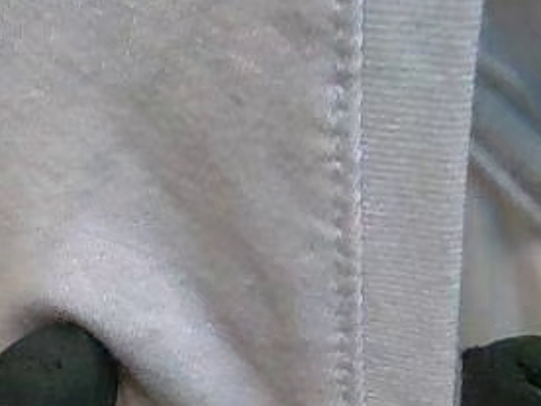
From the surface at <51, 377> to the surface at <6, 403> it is 0.007 m.
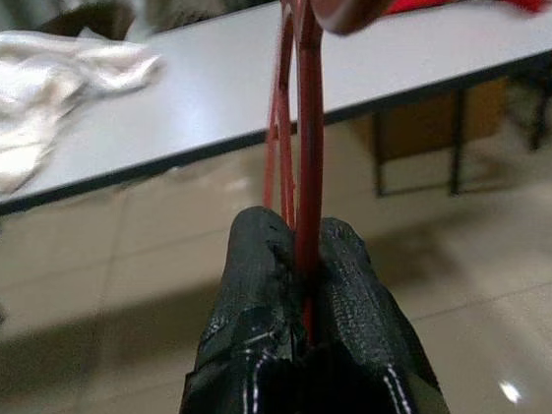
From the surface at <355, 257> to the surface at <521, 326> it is 1.045 m.
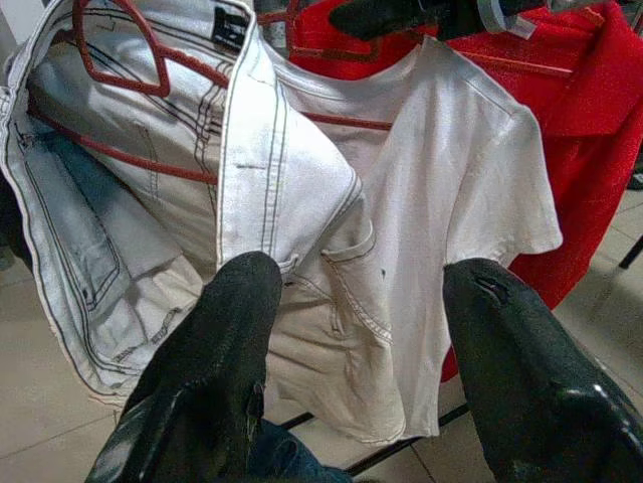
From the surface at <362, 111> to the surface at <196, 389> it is 0.344 m.
